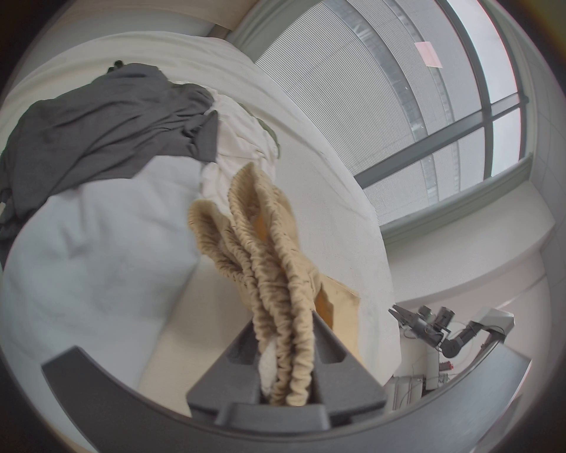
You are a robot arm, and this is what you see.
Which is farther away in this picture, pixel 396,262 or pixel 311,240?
Pixel 396,262
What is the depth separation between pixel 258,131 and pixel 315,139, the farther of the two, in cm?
47 cm
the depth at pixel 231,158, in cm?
20 cm
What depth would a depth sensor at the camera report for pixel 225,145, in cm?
19 cm
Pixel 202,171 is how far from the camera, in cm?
17 cm
